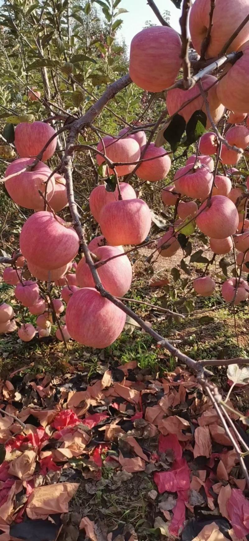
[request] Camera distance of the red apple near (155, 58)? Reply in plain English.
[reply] Looking through the camera, the red apple near (155, 58) is about 48.6 cm away.
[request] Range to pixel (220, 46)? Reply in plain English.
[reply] From the viewpoint of this photo, pixel (220, 46) is 48.9 cm away.
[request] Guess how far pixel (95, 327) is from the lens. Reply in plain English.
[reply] The range from the camera to pixel (95, 327) is 59.9 cm.
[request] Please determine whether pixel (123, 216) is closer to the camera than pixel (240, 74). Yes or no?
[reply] no
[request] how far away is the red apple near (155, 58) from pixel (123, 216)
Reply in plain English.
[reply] The vector from pixel (123, 216) to the red apple near (155, 58) has a length of 24.0 cm.
